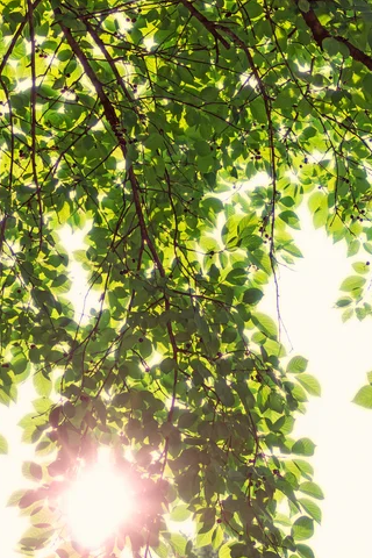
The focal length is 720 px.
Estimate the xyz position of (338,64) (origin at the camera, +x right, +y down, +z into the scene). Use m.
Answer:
(0.80, -1.13, 3.73)

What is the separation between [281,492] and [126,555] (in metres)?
0.75

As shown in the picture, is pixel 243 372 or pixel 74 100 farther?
pixel 74 100

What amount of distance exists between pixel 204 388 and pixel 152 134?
0.97 meters

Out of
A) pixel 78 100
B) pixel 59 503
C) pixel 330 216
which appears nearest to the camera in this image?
pixel 59 503

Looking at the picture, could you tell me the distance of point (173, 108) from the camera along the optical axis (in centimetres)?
314

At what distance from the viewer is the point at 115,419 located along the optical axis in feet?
9.43

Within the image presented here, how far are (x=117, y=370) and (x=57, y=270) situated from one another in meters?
1.32

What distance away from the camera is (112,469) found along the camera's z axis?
8.66 feet

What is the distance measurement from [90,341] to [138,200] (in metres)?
0.60

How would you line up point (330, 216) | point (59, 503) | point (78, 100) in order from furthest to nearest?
point (330, 216) > point (78, 100) > point (59, 503)

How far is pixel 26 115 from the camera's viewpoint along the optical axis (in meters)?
3.79

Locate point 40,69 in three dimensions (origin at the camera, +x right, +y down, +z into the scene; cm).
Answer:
(-78, -113, 383)

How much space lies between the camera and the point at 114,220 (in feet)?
12.6

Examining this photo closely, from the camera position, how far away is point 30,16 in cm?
254

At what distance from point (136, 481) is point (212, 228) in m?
1.73

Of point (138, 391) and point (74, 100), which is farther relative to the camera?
point (74, 100)

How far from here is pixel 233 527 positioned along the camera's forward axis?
9.14 feet

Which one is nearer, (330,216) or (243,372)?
(243,372)

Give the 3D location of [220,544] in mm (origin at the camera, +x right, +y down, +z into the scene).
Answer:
(138, 1063, 2915)

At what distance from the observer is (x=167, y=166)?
3681mm

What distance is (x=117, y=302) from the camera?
10.5ft

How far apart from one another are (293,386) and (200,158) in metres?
1.21
